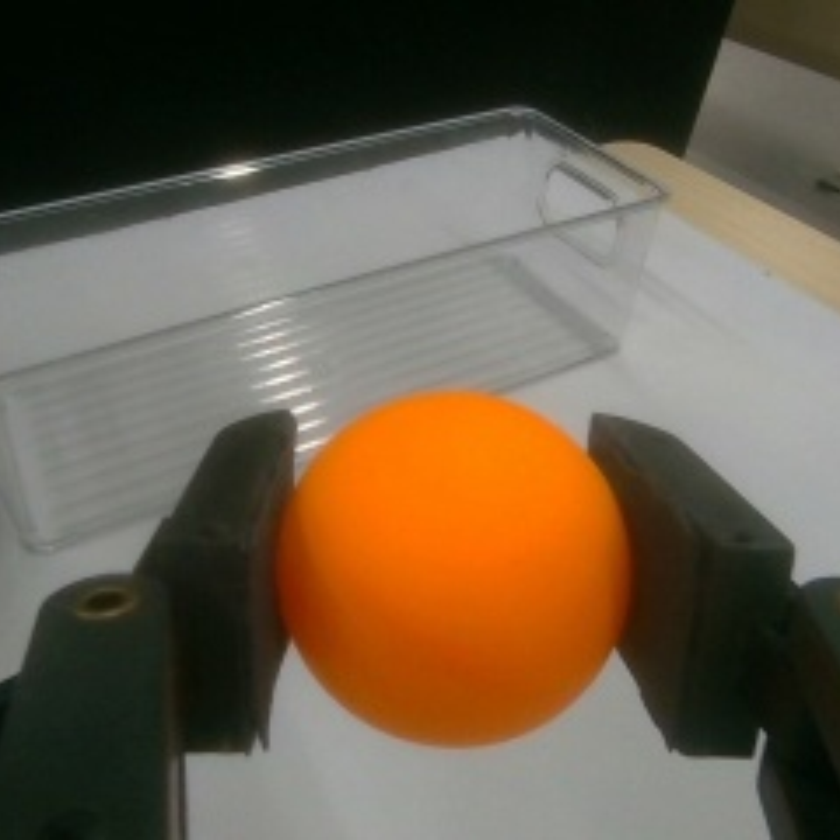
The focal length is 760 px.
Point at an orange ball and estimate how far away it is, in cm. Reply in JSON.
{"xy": [449, 537], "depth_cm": 7.1}
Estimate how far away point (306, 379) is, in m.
0.262
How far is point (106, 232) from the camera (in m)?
0.291
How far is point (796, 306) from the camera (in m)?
0.357
